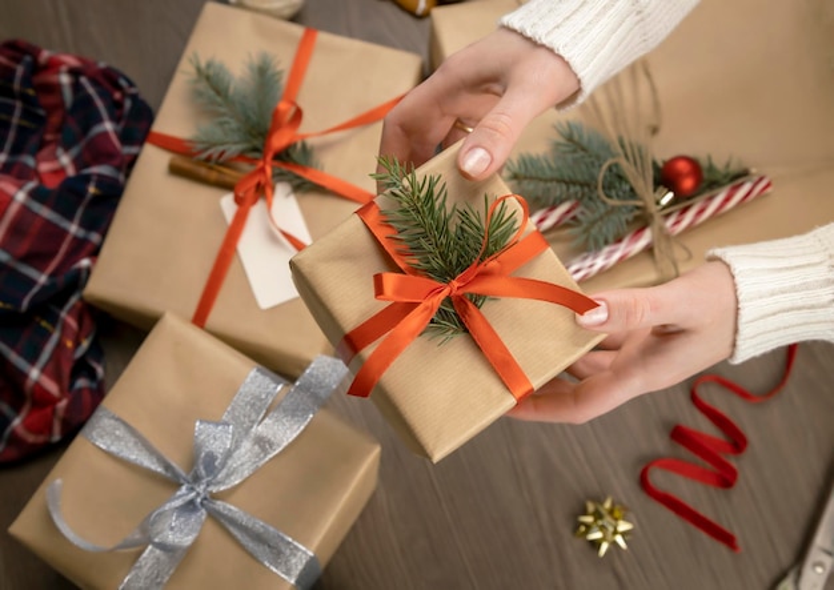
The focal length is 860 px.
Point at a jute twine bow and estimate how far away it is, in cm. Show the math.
Location: (634, 152)
Edge pixels: (618, 77), (664, 280)
Size in the image = √((664 − 618)² + (280 − 77)²) = 208 px
Actual size ≈ 14.3 cm
Distance from the camera = focal length × actual size ÷ size in the image = 860 × 14.3 ÷ 208 = 59.1 cm
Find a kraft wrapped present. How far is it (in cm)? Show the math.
Location: (426, 365)
Edge pixels: (307, 248), (538, 386)
Size in the image = √((538 − 307)² + (386 − 248)²) = 269 px
Actual size ≈ 13.0 cm
Distance from the camera = focal length × actual size ÷ size in the image = 860 × 13.0 ÷ 269 = 41.6 cm
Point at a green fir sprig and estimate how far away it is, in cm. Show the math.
Location: (582, 183)
Edge pixels: (505, 177), (742, 175)
Size in the image = √((742 − 505)² + (177 − 175)²) = 237 px
Actual size ≈ 15.5 cm
Distance from the camera = focal length × actual size ÷ size in the image = 860 × 15.5 ÷ 237 = 56.2 cm
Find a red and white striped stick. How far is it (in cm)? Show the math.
Location: (673, 227)
Edge pixels: (569, 272), (769, 179)
Size in the image = √((769 − 569)² + (272 − 179)²) = 221 px
Actual size ≈ 14.3 cm
Distance from the camera = focal length × actual size ÷ size in the image = 860 × 14.3 ÷ 221 = 55.6 cm
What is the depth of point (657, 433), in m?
0.62
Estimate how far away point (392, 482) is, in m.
0.61
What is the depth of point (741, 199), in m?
0.56
